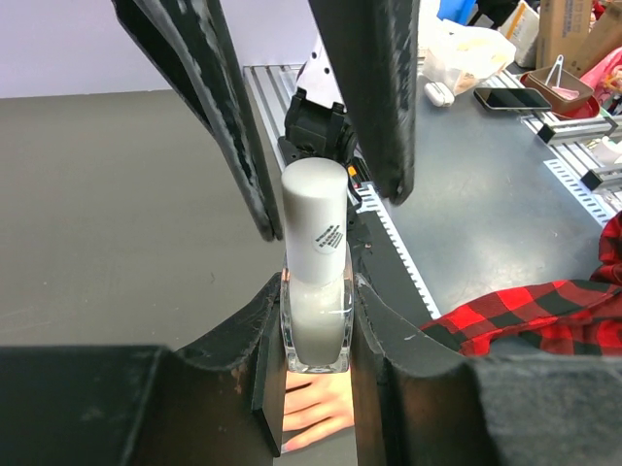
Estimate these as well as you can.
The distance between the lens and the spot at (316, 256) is 9 cm.
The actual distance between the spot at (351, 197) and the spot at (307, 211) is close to 47 cm.
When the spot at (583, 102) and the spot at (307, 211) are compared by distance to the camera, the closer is the spot at (307, 211).
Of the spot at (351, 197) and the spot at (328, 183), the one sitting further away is the spot at (351, 197).
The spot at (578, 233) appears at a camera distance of 58 cm.
